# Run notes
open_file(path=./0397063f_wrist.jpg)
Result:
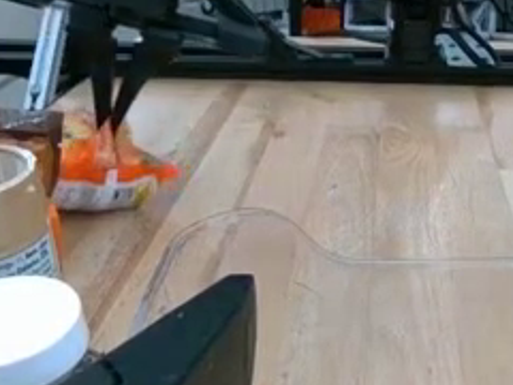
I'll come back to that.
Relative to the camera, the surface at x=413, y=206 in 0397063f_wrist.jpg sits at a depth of 0.486 m.
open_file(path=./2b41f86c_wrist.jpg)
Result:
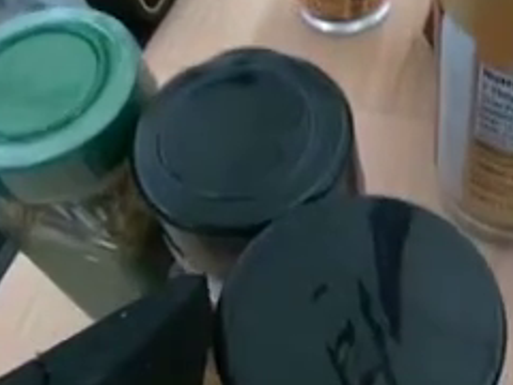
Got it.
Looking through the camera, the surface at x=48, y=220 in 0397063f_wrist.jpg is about 0.301 m away.
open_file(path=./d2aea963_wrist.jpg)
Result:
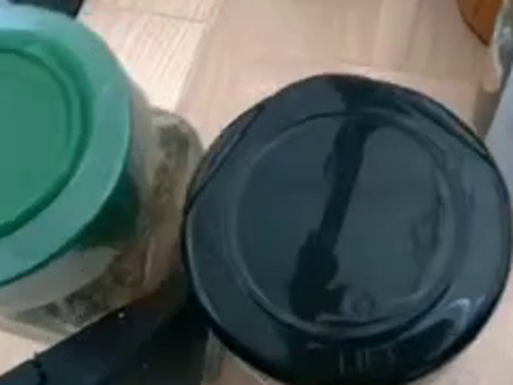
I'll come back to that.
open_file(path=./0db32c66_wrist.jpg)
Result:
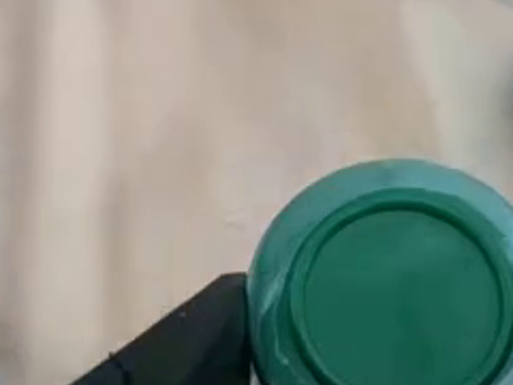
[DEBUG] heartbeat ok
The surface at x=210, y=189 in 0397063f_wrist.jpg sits 0.527 m from the camera.
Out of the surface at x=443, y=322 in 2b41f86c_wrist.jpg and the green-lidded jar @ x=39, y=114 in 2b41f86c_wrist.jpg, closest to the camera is the surface at x=443, y=322 in 2b41f86c_wrist.jpg.
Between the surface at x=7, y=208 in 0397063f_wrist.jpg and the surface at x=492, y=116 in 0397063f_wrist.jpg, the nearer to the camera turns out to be the surface at x=7, y=208 in 0397063f_wrist.jpg.
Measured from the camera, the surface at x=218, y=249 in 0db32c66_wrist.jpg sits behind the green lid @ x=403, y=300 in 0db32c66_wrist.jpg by 0.283 m.
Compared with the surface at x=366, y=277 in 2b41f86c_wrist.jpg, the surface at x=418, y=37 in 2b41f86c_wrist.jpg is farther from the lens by 0.175 m.
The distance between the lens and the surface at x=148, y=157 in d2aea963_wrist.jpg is 0.104 m.
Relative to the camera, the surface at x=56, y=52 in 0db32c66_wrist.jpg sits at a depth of 0.446 m.
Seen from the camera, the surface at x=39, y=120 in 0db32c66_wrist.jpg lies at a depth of 0.418 m.
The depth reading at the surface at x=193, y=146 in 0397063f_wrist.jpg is 0.601 m.
